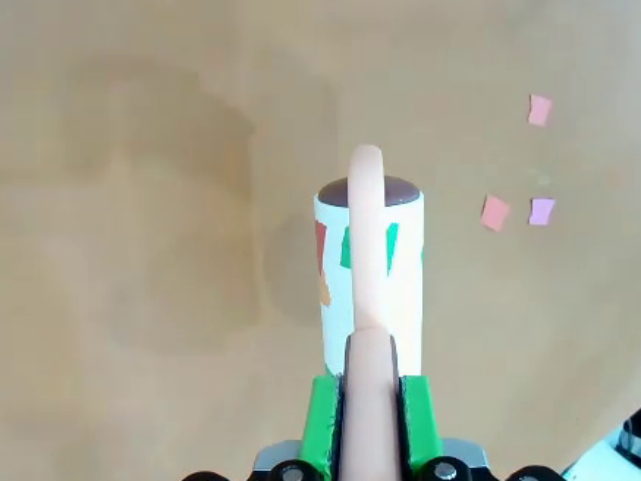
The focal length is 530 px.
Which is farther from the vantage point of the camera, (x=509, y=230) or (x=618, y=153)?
(x=618, y=153)

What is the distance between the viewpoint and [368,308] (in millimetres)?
159

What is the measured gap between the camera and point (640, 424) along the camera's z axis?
6.288 ft

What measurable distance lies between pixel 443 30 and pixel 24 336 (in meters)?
0.27

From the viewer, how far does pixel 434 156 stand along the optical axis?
1.002 feet

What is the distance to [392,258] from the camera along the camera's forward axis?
7.00 inches

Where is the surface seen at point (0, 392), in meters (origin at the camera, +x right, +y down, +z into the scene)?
(-0.149, 0.067, 0.208)

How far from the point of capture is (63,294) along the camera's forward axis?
0.707ft

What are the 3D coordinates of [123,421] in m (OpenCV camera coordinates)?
(-0.100, 0.089, 0.245)

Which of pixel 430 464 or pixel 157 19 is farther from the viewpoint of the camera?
pixel 157 19

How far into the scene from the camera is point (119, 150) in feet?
0.70

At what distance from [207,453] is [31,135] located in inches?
7.46

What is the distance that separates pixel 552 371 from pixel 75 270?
42.2 centimetres

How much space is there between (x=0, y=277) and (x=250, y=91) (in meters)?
0.14

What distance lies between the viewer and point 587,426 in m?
0.56

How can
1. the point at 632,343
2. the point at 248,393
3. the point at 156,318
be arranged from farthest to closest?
the point at 632,343 > the point at 248,393 > the point at 156,318

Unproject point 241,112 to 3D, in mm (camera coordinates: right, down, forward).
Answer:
(-37, -59, 237)

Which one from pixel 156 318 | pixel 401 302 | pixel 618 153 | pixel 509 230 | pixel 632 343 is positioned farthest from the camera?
pixel 632 343

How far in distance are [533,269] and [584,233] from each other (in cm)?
7.5

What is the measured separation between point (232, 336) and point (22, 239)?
115 millimetres

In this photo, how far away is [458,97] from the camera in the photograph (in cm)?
30.3

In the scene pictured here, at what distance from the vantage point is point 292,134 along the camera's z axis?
0.833ft

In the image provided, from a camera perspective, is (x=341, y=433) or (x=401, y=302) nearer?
(x=341, y=433)
